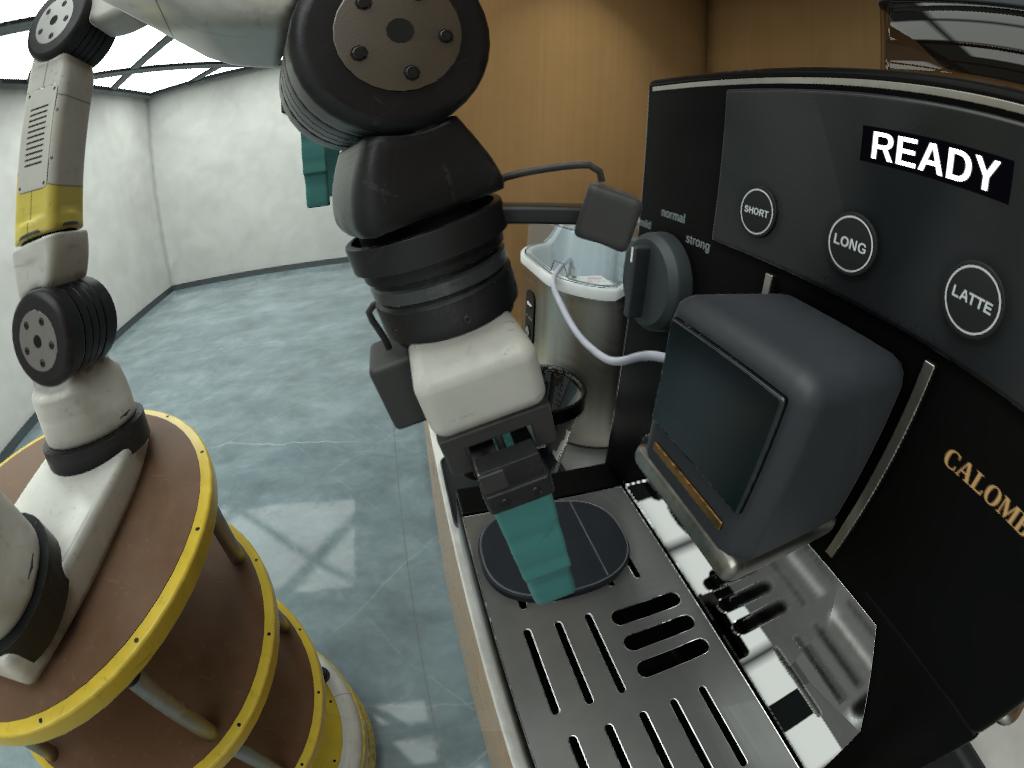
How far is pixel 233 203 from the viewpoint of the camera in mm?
4023

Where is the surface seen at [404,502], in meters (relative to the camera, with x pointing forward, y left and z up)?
(1.626, 0.414, -0.456)

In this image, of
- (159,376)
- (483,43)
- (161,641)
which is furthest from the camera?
(159,376)

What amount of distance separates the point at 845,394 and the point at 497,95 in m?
0.717

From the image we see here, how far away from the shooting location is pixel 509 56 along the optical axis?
60.0 cm

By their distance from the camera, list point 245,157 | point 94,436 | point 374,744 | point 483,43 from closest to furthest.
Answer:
point 483,43 < point 94,436 < point 374,744 < point 245,157

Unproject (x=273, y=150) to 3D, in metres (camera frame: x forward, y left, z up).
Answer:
(3.886, 2.613, 2.558)

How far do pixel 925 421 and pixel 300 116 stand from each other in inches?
11.13

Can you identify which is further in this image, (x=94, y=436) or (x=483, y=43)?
(x=94, y=436)

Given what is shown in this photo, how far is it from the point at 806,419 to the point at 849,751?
0.741 ft

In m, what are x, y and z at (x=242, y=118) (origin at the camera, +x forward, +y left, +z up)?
(3.584, 2.939, 2.896)

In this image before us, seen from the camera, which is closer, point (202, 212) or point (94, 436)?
point (94, 436)

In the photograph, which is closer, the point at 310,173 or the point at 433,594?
the point at 310,173

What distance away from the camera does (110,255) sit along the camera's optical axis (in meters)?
2.860

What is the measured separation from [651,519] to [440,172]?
0.342m

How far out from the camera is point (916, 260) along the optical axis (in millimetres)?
121

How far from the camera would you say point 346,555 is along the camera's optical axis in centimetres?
138.3

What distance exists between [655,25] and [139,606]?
1.133 metres

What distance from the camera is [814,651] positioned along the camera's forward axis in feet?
0.601

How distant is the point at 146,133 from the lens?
3183 mm

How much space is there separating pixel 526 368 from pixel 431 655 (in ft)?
4.046

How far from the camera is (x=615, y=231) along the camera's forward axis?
0.170 m

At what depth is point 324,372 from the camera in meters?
2.500
